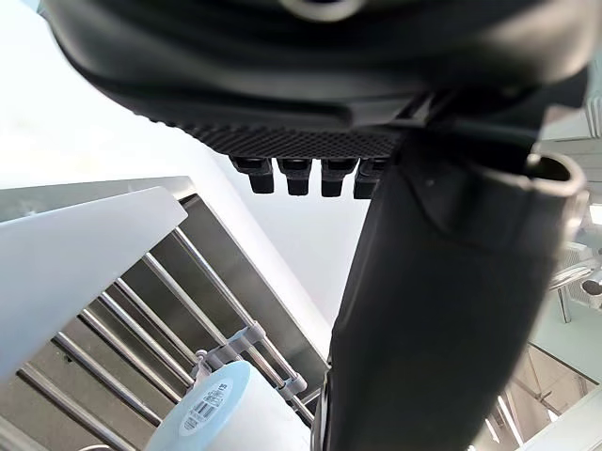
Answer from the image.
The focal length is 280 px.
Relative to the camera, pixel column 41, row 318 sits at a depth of 67 mm.
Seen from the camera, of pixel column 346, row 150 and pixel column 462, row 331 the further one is pixel column 346, row 150.
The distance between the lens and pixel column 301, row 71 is 43 mm.
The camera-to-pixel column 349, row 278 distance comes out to 70 mm.
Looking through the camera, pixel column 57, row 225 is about 97 mm away.
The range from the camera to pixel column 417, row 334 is 54 mm.
